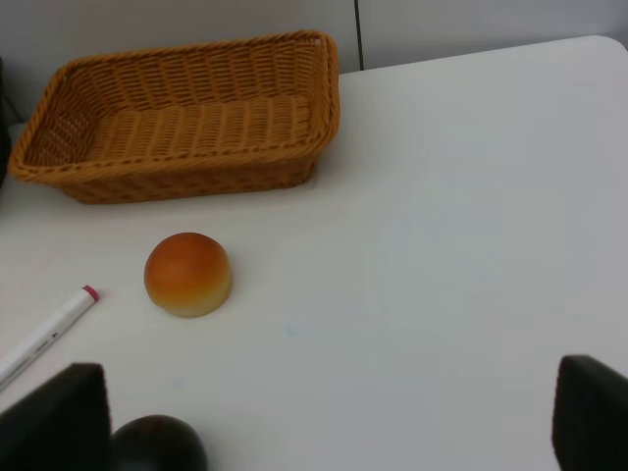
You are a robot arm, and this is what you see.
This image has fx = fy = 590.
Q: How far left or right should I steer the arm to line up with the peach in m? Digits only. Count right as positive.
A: -0.095
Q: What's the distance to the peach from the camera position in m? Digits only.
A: 0.436
